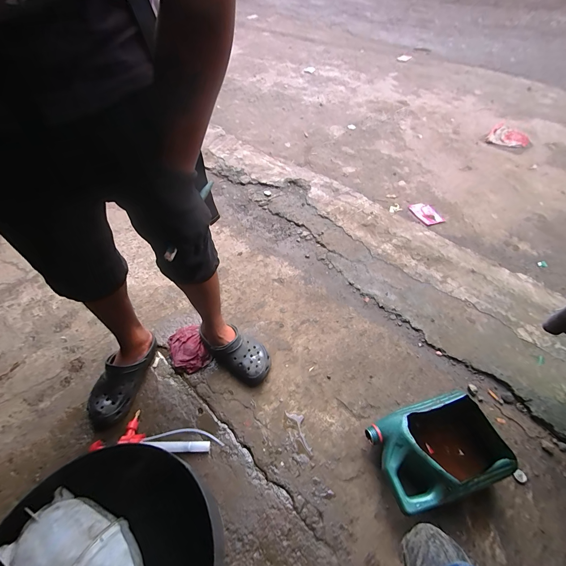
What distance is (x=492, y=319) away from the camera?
0.937 m

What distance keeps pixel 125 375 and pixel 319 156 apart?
149.1 cm

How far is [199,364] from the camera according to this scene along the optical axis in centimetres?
83.0

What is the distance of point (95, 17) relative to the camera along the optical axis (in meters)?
0.319

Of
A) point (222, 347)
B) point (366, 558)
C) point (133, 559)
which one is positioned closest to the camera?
point (133, 559)

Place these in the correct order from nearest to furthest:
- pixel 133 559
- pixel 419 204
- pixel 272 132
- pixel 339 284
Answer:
pixel 133 559
pixel 339 284
pixel 419 204
pixel 272 132

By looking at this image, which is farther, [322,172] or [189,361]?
[322,172]

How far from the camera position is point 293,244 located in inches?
48.26

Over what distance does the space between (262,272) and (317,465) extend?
2.217 ft

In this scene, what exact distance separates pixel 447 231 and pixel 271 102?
1.617 m

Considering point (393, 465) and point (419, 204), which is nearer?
point (393, 465)

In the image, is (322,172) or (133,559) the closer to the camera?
(133,559)

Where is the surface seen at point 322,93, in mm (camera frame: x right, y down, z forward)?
(311, -1487, 2138)

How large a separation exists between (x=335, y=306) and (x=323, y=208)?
1.824ft

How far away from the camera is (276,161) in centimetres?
159.3

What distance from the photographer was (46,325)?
36.40 inches

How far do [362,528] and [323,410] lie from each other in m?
0.251

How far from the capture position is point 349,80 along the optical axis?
2326 mm

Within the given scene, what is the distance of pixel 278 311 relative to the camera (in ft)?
3.182

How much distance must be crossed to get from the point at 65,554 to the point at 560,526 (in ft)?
3.092

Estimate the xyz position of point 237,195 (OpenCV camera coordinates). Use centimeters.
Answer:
(-23.7, -45.9, 143.6)

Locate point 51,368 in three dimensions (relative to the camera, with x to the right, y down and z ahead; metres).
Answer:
(-0.713, 0.264, 0.839)

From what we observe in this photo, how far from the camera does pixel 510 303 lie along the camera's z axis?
3.124 ft
